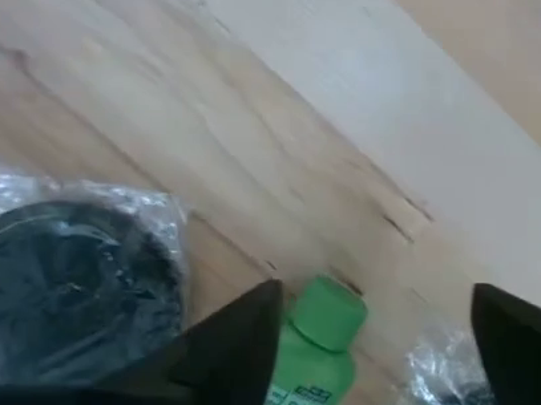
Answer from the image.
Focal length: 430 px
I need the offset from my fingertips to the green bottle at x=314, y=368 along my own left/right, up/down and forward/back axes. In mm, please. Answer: 18 mm to the left / 34 mm down / 16 mm forward.
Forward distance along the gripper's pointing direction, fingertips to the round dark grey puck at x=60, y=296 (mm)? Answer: Roughly 29 mm.
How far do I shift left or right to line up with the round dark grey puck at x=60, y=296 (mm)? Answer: 102 mm to the left.
